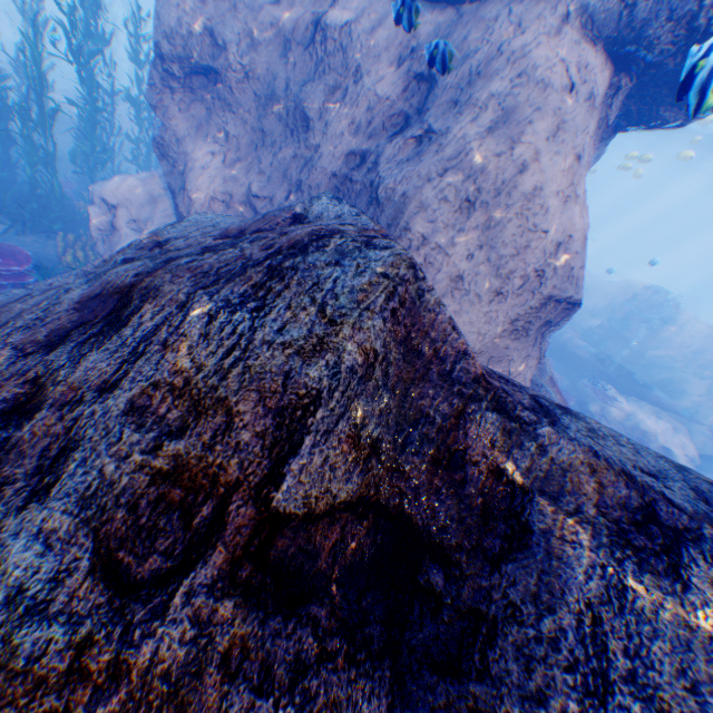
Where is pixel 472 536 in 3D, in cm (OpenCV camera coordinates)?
(63, 98, 193)

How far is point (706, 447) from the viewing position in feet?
44.5

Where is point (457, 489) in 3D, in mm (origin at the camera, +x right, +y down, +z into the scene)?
(588, 776, 2078)

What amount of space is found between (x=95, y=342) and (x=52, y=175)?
1121cm

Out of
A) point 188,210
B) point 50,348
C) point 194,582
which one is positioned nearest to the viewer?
point 194,582

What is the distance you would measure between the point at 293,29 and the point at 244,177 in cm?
286

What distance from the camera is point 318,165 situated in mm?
6906

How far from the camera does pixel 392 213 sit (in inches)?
219

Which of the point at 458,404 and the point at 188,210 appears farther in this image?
the point at 188,210

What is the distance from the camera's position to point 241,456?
1.70 meters

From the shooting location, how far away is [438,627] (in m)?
1.70

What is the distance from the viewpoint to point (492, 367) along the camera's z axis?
598 centimetres

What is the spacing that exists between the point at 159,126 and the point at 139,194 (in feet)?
5.43

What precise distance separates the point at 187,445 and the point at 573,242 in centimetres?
631

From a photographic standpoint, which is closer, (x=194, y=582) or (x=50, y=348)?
(x=194, y=582)

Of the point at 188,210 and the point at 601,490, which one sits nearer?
the point at 601,490

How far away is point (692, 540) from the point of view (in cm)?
168

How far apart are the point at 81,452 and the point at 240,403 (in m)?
0.72

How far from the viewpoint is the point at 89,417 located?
1.75m

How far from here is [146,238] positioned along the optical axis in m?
4.02

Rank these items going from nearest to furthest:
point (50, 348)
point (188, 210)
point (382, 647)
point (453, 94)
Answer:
point (382, 647) → point (50, 348) → point (453, 94) → point (188, 210)

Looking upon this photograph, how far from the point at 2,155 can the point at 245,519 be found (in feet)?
47.2

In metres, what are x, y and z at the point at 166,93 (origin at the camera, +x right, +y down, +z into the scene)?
(-4.01, -5.57, 7.54)
